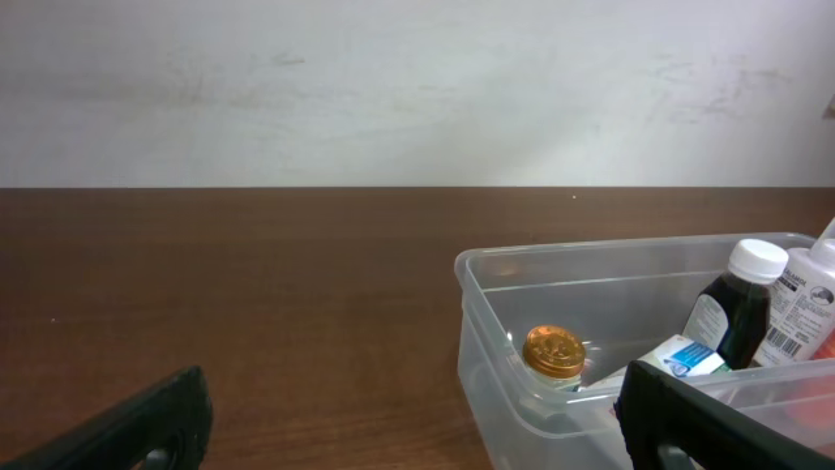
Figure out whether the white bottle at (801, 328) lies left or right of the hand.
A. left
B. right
B
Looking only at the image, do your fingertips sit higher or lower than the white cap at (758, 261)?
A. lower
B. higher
A
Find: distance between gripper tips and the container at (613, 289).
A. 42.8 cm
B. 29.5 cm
B
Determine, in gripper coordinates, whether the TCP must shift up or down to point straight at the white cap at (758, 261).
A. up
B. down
B
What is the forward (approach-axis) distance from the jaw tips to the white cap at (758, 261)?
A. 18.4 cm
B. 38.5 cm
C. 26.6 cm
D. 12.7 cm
A
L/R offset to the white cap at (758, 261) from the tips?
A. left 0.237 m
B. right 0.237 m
B
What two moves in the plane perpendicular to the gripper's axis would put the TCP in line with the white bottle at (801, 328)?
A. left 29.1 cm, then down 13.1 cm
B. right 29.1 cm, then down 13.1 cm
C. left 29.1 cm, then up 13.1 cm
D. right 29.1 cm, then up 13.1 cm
B
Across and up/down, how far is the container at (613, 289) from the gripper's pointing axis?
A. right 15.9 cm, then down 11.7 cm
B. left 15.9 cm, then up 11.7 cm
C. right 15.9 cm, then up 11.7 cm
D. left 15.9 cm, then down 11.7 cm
A
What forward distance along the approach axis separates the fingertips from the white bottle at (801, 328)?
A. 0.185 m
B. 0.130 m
A
